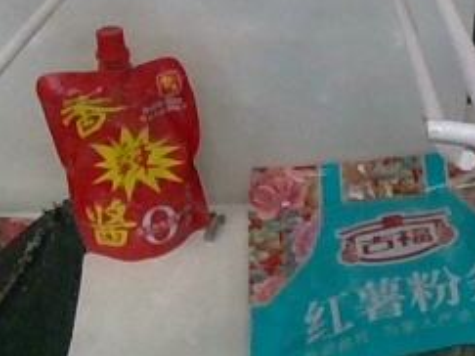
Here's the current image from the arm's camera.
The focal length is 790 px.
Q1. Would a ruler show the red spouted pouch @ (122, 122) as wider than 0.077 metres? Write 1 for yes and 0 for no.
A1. 1

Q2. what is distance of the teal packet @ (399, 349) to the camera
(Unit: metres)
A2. 0.435 metres

